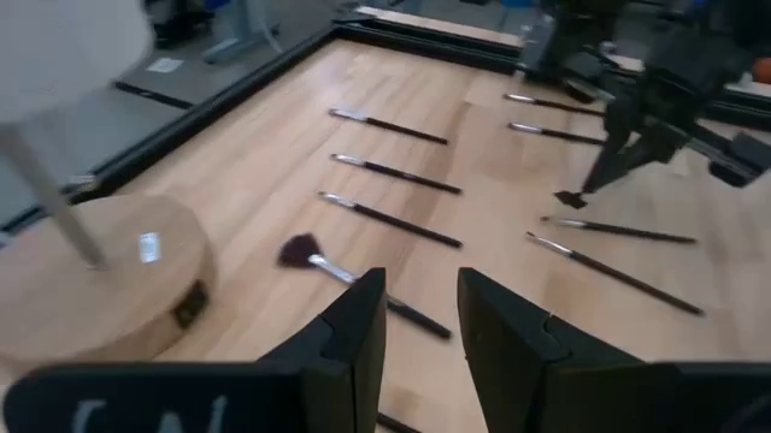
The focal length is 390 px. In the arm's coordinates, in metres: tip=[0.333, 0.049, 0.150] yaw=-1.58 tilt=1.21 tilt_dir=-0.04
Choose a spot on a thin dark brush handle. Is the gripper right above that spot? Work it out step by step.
Thin dark brush handle: at (363, 209)
Going straight down, the gripper lands: below the image
Error right in the image ≈ -0.024 m
Error up in the image ≈ 0.205 m
Image right, in the arm's axes = (cos(yaw), sin(yaw)) = (cos(-1.58), sin(-1.58)) = (-0.009, -1.000)
Image up, in the arm's axes = (-sin(yaw), cos(yaw)) = (1.000, -0.009)
Move = error right · image right + error up · image up = -0.024 · (-0.009, -1.000) + 0.205 · (1.000, -0.009) = (0.205, 0.022) m
Target = tip + move = (0.333, 0.049) + (0.205, 0.022) = (0.538, 0.071) m
Length of the move = √(0.205² + 0.022²) = 0.206 m
Lined up (within 0.02 m)? 0.206 ≥ 0.02, so no
